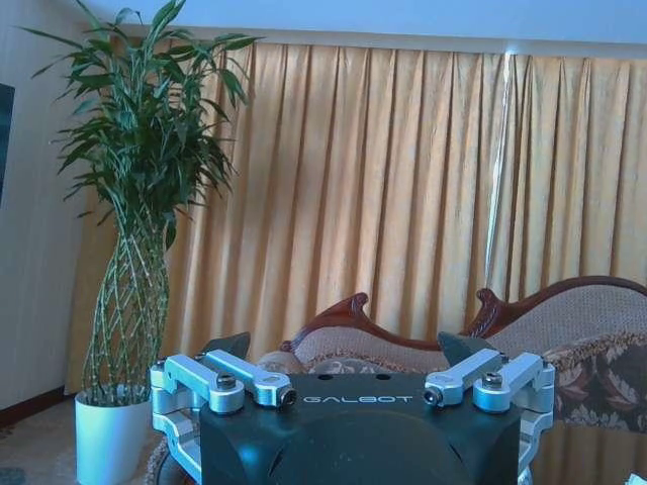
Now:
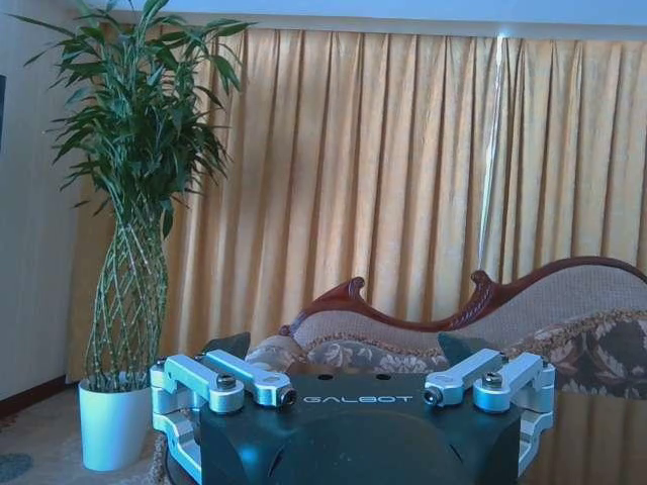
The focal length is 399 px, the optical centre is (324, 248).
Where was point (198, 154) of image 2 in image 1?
[203, 166]
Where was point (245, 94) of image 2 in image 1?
[251, 107]
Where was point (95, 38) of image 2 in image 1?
[103, 51]
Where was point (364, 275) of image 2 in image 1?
[368, 291]
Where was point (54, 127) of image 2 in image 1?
[60, 138]
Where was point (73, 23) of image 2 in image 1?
[82, 36]
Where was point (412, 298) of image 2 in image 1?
[417, 315]
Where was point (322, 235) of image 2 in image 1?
[326, 250]
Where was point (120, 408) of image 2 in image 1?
[116, 423]
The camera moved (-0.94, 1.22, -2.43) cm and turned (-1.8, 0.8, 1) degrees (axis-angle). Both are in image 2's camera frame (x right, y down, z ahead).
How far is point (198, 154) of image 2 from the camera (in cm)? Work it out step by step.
In image 1: (203, 166)
Lens distortion: small
Without the rotation = (203, 166) rotated by (1.8, -0.8, -1) degrees = (194, 155)
Disparity in x = 194 - 198 = -4 px, too small to triangulate
Estimated depth: about 206.6 cm
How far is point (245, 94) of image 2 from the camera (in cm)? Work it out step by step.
In image 1: (251, 107)
Lens distortion: small
Without the rotation = (251, 107) rotated by (1.8, -0.8, -1) degrees = (242, 94)
Disparity in x = 242 - 245 = -3 px, too small to triangulate
Estimated depth: about 245.1 cm
